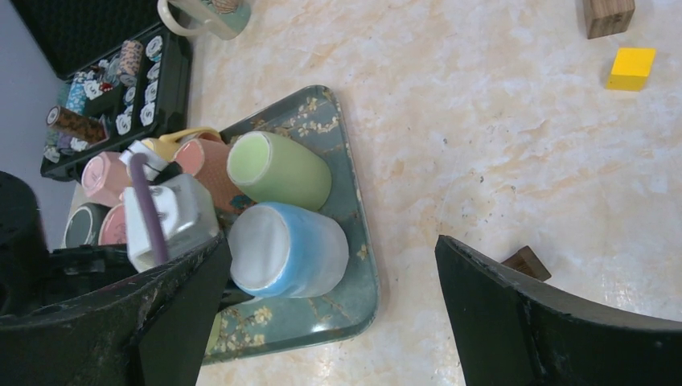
Input: Working up from the photo's lower edge, would the yellow cube @ column 633, row 63 be met sooner than the mug @ column 277, row 172?
Output: no
Input: If you walked around to the far side and faced the camera, would the yellow cube @ column 633, row 63 be on your right or left relative to the mug @ column 277, row 172?
Output: left
Input: Camera's view: is rightward or leftward the way to push the yellow cube @ column 633, row 63 so it ends up touching the mug @ column 277, row 172?
Output: leftward
